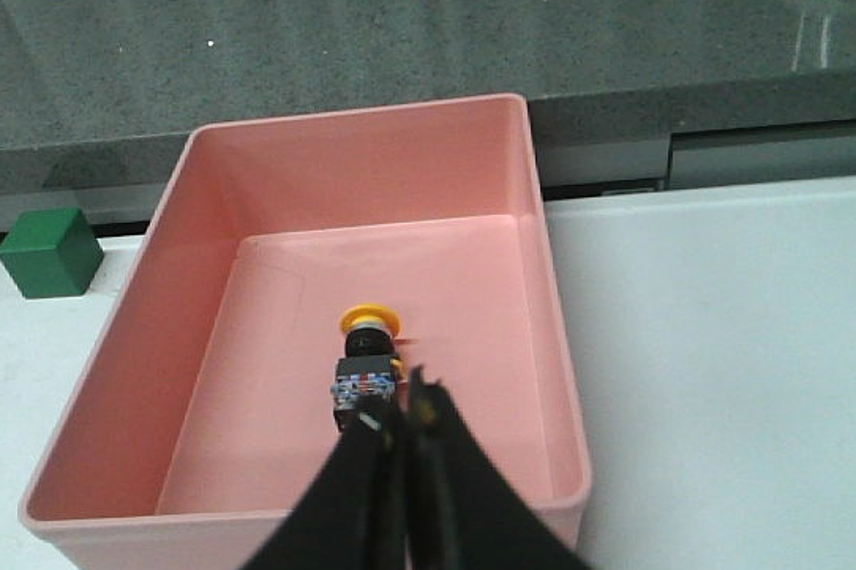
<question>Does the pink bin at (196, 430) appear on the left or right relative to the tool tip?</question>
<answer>left</answer>
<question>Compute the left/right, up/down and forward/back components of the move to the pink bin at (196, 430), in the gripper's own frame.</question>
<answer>0.124 metres left, 0.209 metres down and 0.309 metres forward</answer>
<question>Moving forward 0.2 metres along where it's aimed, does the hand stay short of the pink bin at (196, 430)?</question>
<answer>Yes</answer>
